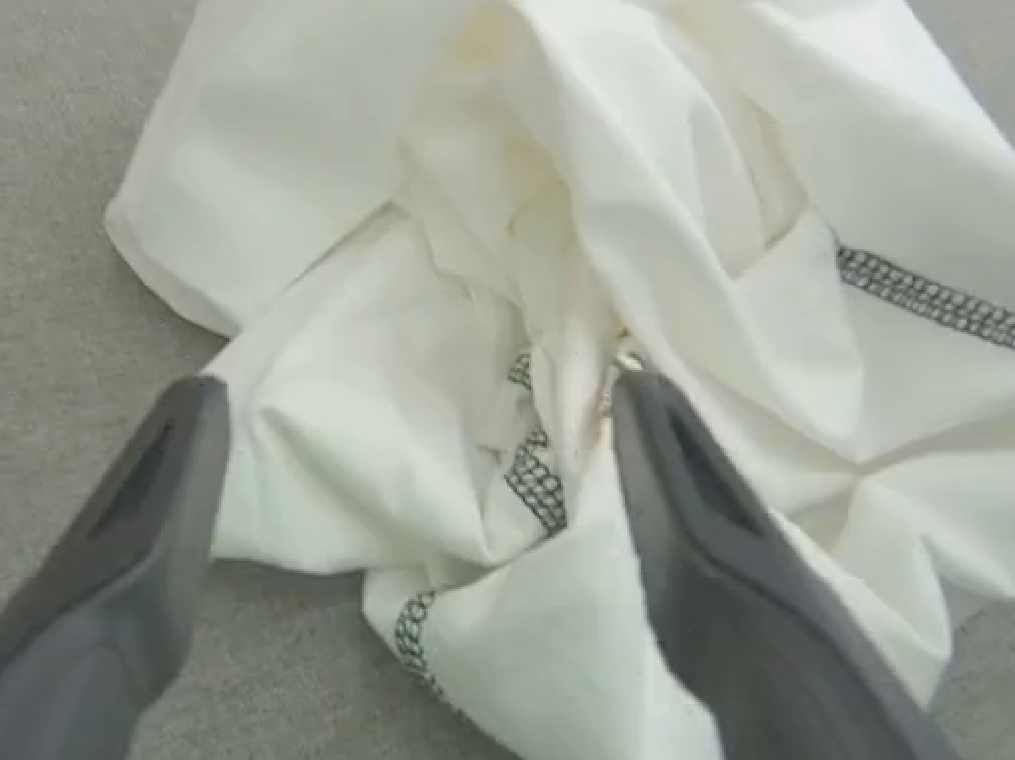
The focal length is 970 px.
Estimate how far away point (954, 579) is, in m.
0.175
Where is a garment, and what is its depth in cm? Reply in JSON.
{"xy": [625, 233], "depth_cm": 15.8}
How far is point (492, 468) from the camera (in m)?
0.172
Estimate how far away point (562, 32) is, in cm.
15.2
